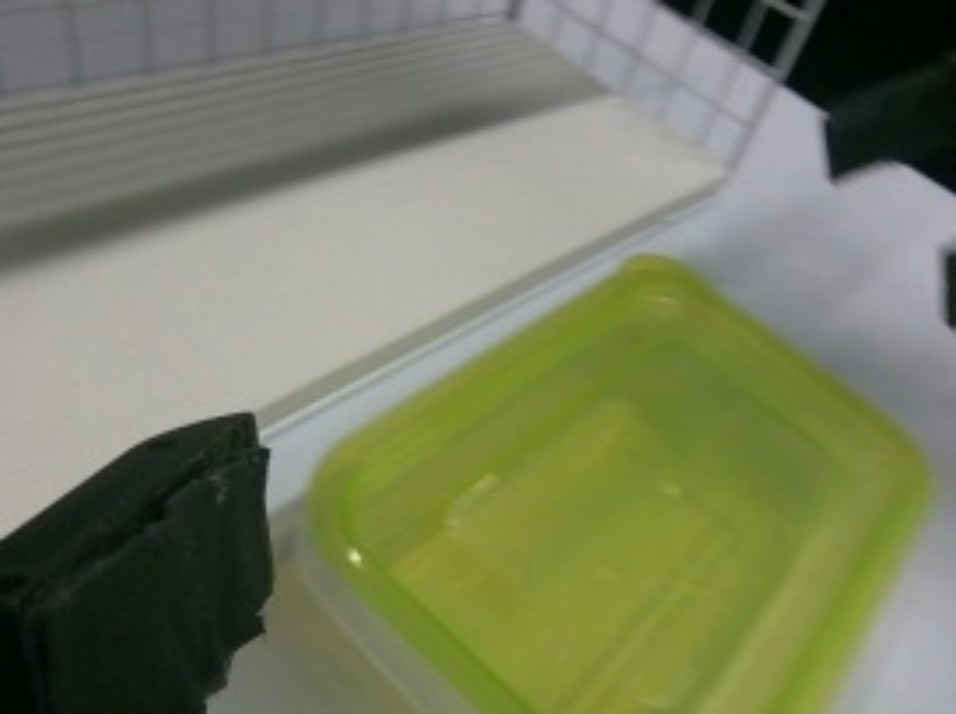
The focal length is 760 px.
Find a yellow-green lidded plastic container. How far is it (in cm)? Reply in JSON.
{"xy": [618, 540], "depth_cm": 22.9}
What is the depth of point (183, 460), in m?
0.076
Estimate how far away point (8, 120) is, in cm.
24.4
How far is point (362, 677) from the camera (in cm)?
18.1
